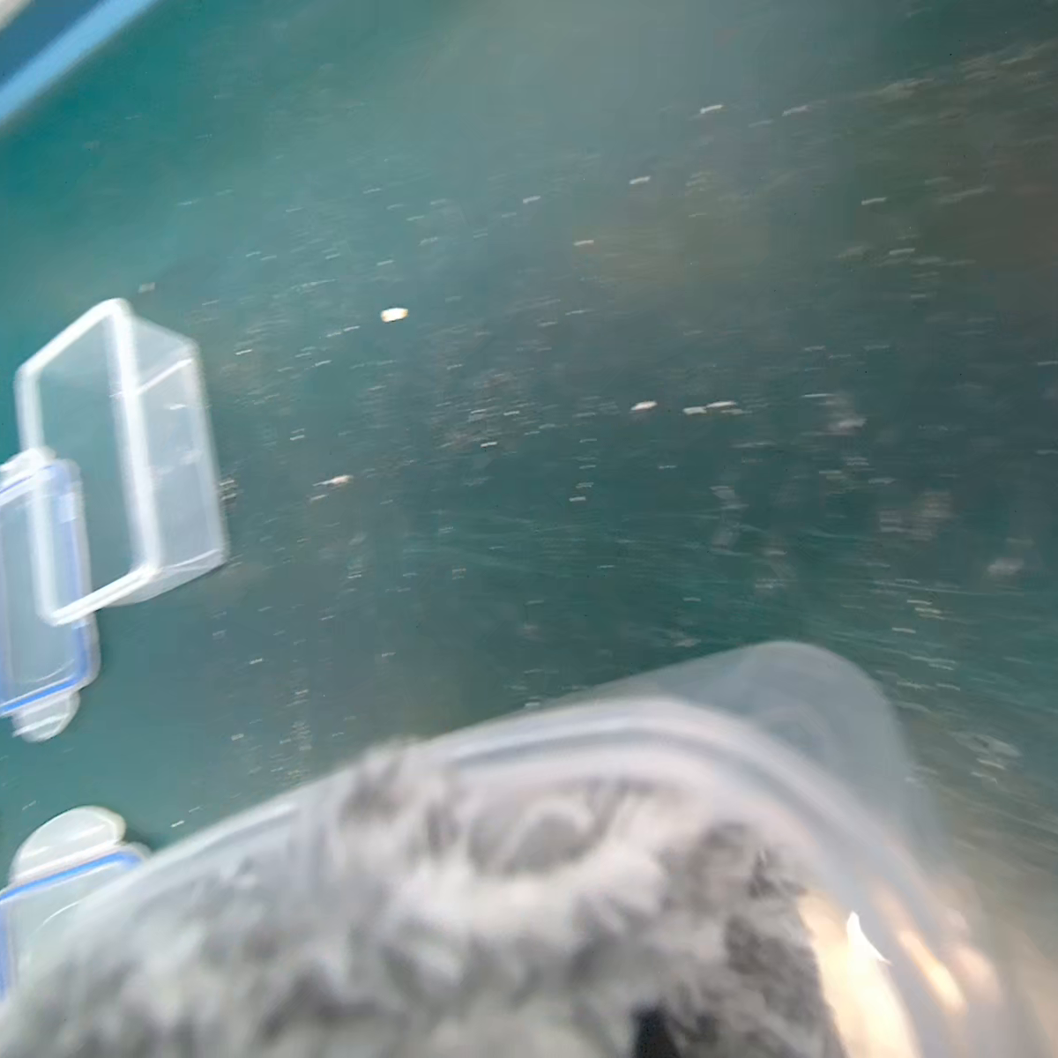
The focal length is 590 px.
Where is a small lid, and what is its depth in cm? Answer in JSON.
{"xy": [36, 655], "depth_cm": 37.2}
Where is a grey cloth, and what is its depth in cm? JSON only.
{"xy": [547, 942], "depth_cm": 6.5}
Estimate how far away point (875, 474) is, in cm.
18.4
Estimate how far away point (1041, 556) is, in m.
0.17
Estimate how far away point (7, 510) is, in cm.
40.2
